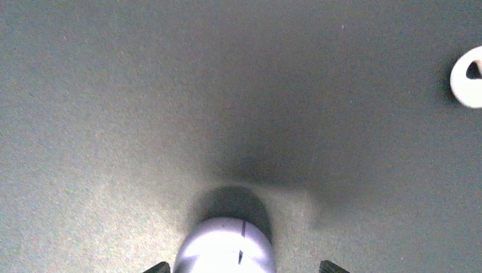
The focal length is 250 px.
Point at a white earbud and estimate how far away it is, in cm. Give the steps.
Position in the image: (467, 77)
Edge pixels: (465, 53), (465, 106)
Span in the image = 106 - 53 = 53 px
Real span ~ 2.5 cm
Depth = focal length * real span / span in the image = 250 * 2.5 / 53 = 11.8 cm
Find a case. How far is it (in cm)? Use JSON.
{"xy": [224, 244], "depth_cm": 10.2}
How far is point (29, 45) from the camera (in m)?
0.120
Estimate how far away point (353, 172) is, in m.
0.125
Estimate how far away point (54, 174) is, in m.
0.126
